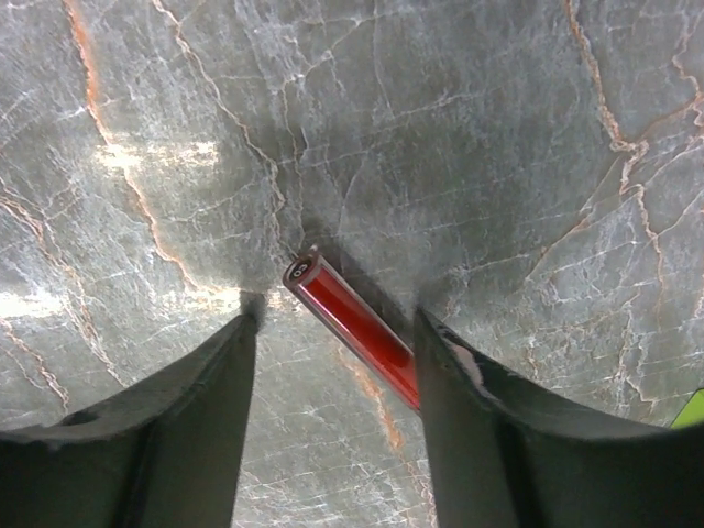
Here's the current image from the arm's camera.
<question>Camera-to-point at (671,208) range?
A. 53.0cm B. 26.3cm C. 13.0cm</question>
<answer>C.</answer>
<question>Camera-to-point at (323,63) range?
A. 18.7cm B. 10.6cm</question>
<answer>B.</answer>
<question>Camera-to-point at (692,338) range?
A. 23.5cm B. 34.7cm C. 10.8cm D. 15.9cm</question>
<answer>D.</answer>
